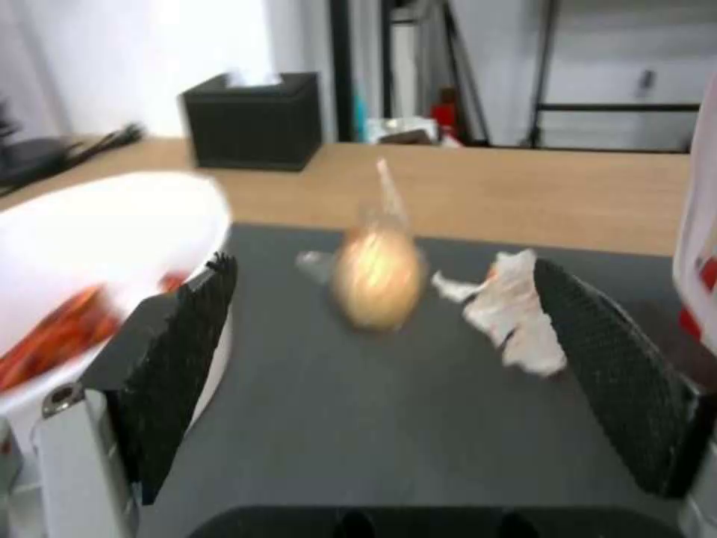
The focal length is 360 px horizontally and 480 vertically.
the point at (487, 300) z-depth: 33 cm
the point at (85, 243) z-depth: 34 cm
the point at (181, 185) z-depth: 34 cm
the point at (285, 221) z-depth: 48 cm
